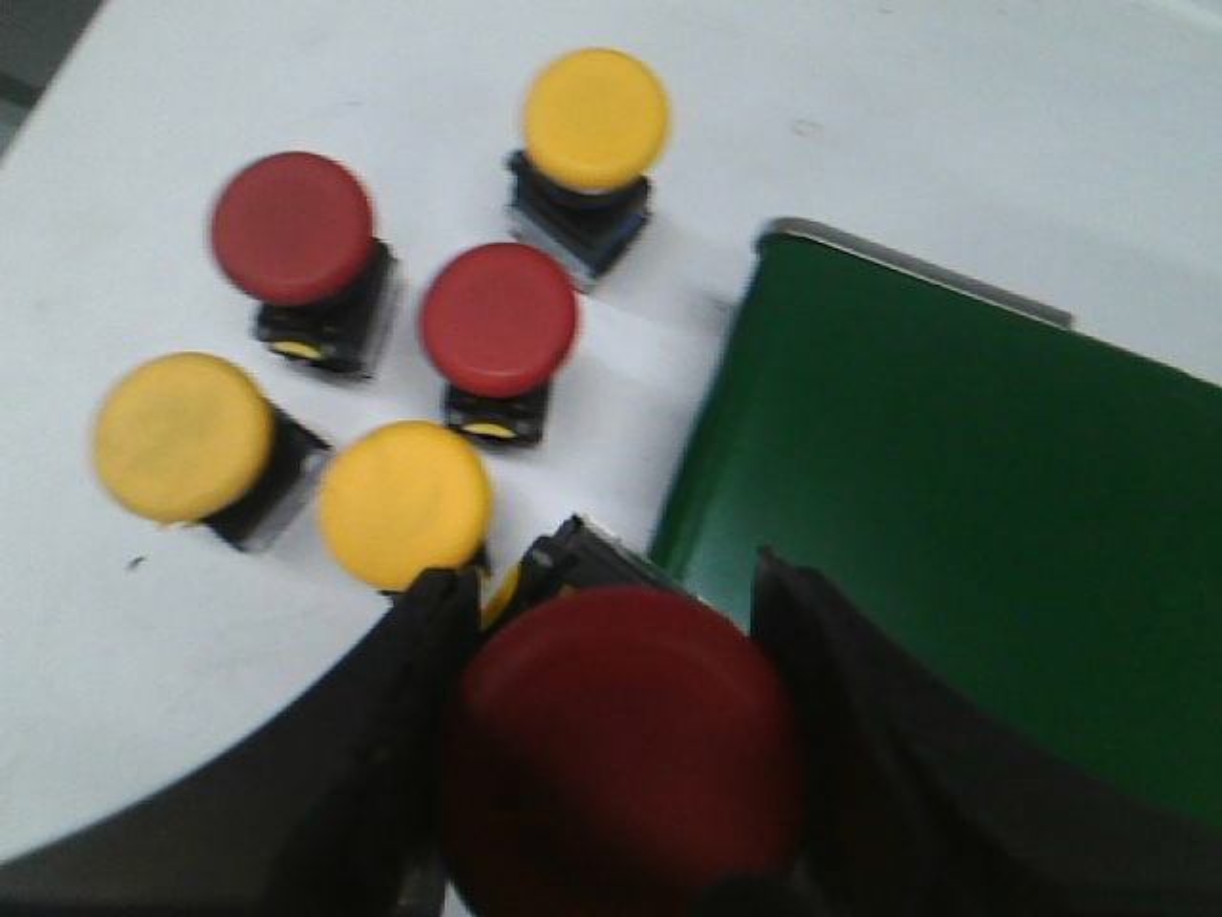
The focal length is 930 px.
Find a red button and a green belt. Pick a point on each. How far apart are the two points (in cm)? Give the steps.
Red button: at (623, 746), depth ≈ 9.6 cm
Green belt: at (915, 497), depth ≈ 22.5 cm
Difference in the image plane ≈ 7.3 cm
Depth difference = 22.5 - 9.6 = 12.9 cm
Straight-line distance = √(difference in the image plane² + depth difference²) = √(7.3² + 12.9²) = 14.8 cm
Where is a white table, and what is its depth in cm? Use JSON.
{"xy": [995, 113], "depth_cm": 33.2}
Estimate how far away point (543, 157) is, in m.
0.233
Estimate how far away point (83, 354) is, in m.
0.285
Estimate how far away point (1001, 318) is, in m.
0.237
